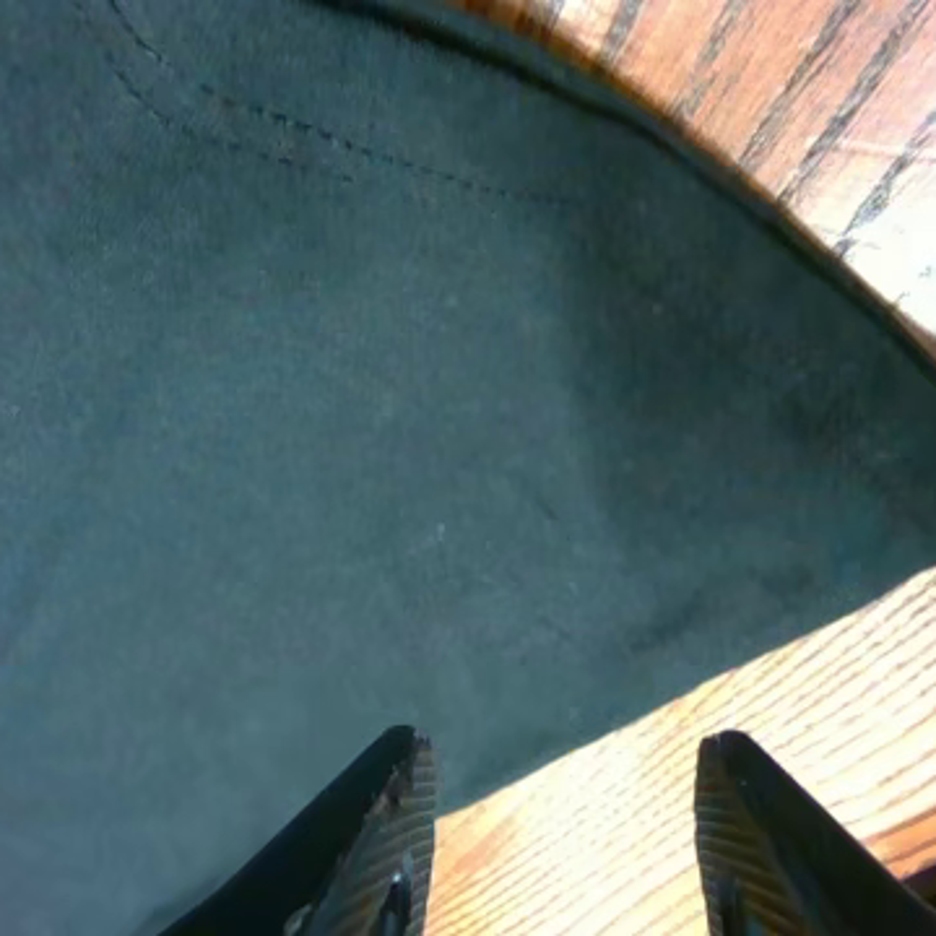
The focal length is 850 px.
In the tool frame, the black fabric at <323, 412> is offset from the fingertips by 4.4 cm left, 1.6 cm up and 7.1 cm forward.
